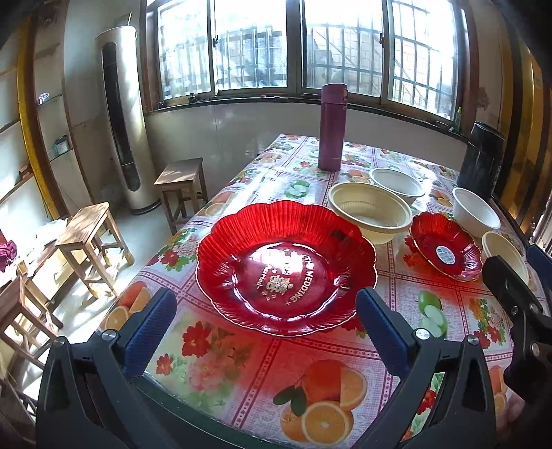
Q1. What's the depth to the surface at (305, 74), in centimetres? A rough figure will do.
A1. Approximately 121 centimetres.

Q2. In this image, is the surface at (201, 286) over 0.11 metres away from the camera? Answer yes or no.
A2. Yes.

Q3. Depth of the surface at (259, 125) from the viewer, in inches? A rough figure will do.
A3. Approximately 54 inches.

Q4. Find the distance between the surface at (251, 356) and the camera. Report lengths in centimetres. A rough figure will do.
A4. 18 centimetres or so.

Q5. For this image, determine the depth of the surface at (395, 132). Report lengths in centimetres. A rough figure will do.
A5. Somewhere near 107 centimetres.

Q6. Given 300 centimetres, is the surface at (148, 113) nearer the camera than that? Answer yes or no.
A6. Yes.

